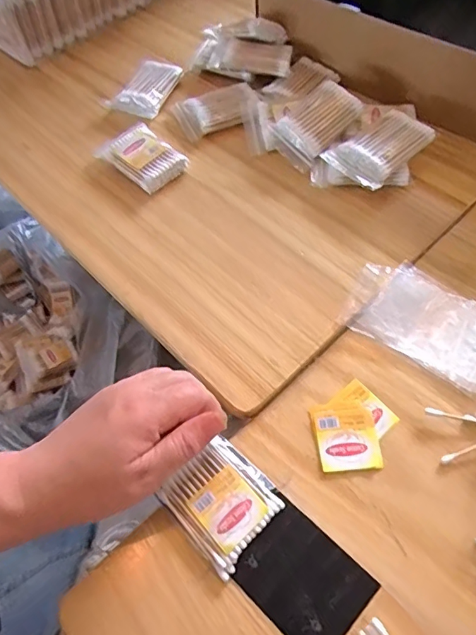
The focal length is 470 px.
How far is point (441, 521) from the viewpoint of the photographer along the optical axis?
309 millimetres

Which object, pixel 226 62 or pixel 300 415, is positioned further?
pixel 226 62

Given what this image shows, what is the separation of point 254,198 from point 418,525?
0.312m

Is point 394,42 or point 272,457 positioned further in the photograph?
point 394,42

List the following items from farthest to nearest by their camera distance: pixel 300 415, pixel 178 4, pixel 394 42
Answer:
pixel 178 4 > pixel 394 42 > pixel 300 415

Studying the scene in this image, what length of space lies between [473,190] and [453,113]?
0.096 metres

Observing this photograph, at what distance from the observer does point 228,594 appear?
0.962ft

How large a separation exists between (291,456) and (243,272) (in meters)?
0.163

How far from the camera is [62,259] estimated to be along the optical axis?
35.64 inches

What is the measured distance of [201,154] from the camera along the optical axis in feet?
1.643

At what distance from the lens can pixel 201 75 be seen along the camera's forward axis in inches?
22.84

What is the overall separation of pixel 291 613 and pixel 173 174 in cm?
38.8

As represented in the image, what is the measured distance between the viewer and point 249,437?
0.344 m

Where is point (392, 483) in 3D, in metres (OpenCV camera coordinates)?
(0.106, 0.114, 0.323)

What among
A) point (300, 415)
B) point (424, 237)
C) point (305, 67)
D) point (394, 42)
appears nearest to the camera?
point (300, 415)

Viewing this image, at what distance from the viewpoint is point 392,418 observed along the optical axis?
345 mm

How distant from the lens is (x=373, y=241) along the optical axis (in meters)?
0.425

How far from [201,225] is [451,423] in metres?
0.269

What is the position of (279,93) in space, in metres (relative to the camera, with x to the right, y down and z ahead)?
(0.046, -0.247, 0.519)

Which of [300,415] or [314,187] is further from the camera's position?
[314,187]

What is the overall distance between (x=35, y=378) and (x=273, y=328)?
56.2 centimetres

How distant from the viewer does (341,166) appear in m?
0.453

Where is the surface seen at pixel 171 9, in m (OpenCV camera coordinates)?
(-0.095, -0.439, 0.673)
